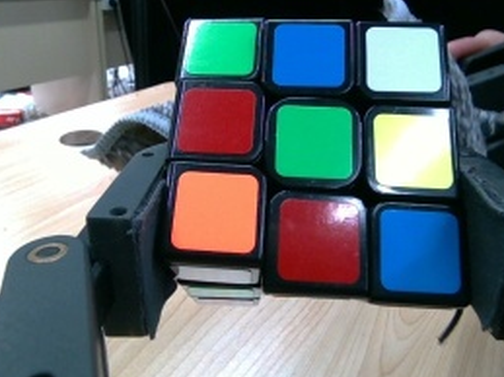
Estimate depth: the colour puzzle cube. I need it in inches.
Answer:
approximately 3 inches
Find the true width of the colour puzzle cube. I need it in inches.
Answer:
approximately 2 inches
